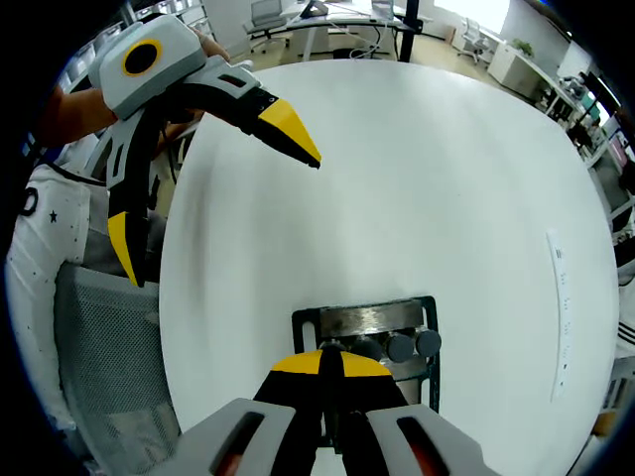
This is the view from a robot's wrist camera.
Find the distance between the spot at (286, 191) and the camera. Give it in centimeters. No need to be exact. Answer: 23 centimeters.
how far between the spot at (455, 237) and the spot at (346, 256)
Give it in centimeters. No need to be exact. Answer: 13 centimeters.
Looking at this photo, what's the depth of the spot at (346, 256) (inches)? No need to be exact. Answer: 8 inches.
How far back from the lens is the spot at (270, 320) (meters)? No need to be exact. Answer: 0.19 meters.
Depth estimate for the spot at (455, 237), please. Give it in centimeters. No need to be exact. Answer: 21 centimeters.
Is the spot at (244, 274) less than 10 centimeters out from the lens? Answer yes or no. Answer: No.
